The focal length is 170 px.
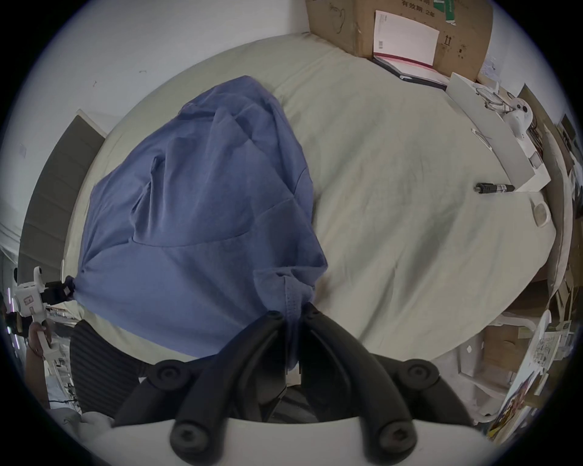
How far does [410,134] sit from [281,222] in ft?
0.655

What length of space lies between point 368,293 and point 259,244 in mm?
102

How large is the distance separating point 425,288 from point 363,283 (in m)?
0.059

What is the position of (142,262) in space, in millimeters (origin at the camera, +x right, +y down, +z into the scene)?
(-202, 40, 174)

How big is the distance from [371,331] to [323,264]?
0.069 metres

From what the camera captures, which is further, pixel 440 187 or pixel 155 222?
pixel 155 222

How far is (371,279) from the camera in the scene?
0.413 feet

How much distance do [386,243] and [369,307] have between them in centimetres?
5.5

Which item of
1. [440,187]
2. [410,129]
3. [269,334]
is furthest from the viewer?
[410,129]

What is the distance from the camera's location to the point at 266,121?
0.189m

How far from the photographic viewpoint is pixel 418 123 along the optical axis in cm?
16.8

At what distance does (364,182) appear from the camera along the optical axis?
0.500 feet

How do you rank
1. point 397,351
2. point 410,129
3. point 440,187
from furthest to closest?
point 410,129, point 440,187, point 397,351

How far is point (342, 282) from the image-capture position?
12.9 centimetres

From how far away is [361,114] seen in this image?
0.182m

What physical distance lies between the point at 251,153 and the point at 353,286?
0.170 meters

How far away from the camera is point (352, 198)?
0.149m

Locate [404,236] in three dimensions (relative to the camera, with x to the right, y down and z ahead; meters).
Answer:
(0.099, 0.003, 0.131)

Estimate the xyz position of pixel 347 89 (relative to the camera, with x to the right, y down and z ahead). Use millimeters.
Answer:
(91, -233, 205)

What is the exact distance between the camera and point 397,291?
11.8 centimetres

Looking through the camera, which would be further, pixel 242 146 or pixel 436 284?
pixel 242 146

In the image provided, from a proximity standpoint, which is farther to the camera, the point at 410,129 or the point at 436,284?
the point at 410,129

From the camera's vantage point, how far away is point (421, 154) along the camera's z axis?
15.3 centimetres
